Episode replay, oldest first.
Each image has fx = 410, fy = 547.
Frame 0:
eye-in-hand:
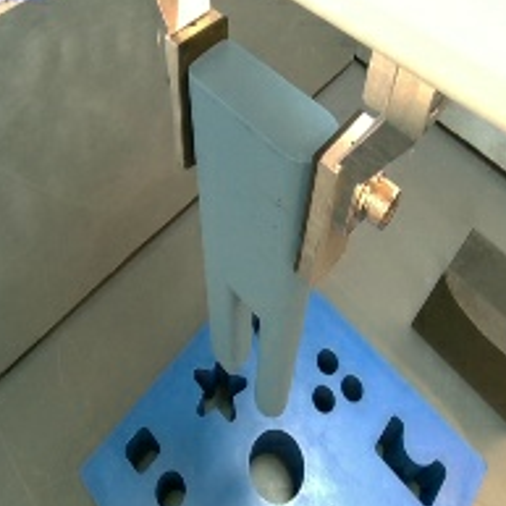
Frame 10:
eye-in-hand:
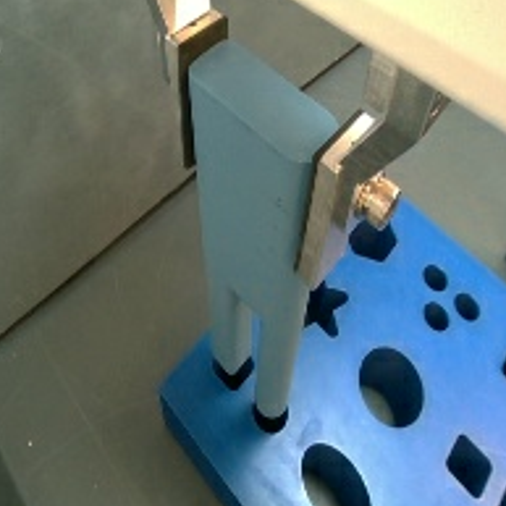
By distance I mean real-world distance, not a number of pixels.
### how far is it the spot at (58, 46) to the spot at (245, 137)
26.0cm

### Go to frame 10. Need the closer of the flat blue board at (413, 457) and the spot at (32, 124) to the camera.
the flat blue board at (413, 457)

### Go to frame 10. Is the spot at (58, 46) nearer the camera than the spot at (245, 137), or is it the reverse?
the spot at (245, 137)

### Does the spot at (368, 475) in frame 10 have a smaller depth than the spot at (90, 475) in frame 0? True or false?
true

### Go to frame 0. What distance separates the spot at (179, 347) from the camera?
40.6cm

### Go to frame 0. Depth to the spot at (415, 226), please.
50.3cm

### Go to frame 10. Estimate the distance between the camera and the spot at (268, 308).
16.4cm

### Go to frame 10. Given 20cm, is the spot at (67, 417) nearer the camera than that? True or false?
false

